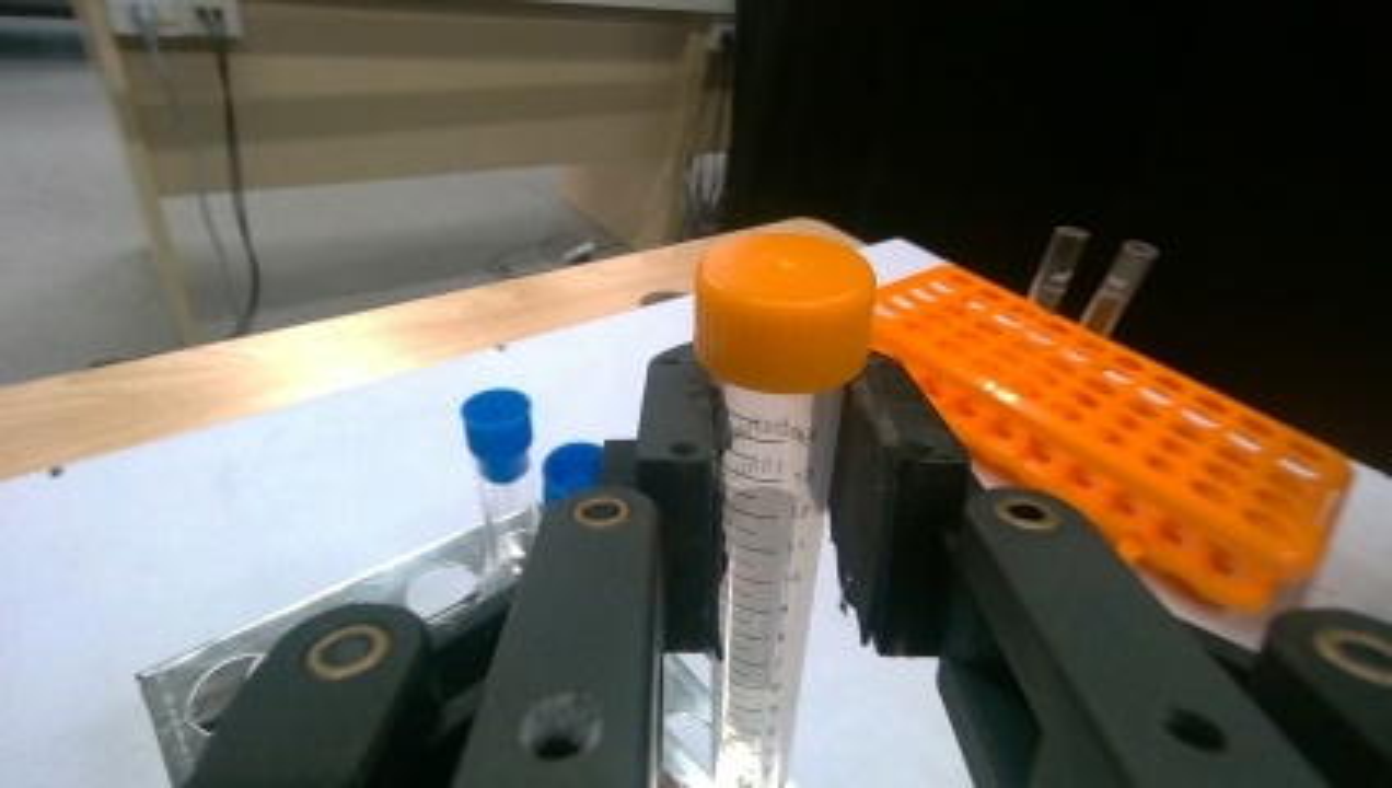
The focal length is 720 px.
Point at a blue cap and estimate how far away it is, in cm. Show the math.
Pixel: (494, 412)
Edges: (495, 392), (495, 481)
Size in pixels = 481 - 392 = 89 px
Actual size ≈ 2.1 cm
Depth = focal length · actual size / size in pixels = 720 · 2.1 / 89 = 17.0 cm
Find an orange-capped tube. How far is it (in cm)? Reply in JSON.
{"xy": [796, 352], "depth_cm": 8.7}
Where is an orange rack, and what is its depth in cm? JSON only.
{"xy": [1209, 490], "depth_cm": 31.9}
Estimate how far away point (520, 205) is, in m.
2.152
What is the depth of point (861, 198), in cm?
140.1
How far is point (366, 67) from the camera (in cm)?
133.6
